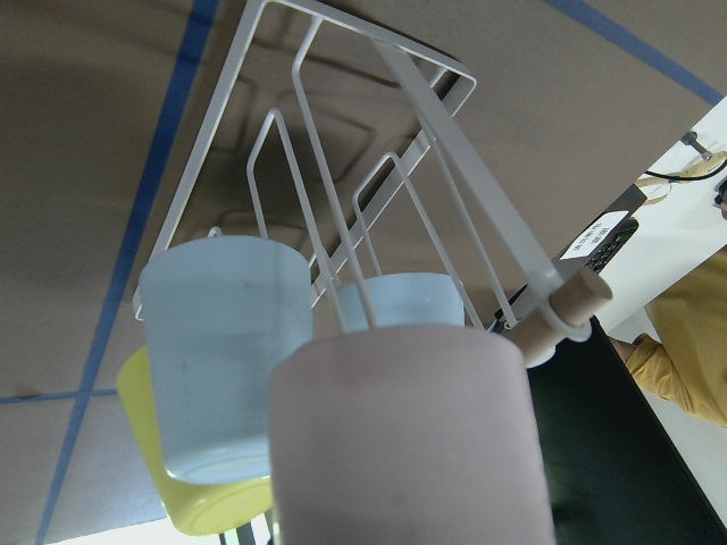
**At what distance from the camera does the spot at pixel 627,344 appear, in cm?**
129.3 cm or so.

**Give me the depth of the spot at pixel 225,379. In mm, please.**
183 mm from the camera.

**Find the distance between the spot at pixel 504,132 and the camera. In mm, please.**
Somewhere near 352 mm.

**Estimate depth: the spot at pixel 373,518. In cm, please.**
Its depth is about 10.6 cm.

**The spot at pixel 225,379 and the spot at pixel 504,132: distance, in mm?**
approx 257 mm

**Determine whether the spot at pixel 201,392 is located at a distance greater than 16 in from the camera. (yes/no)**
no

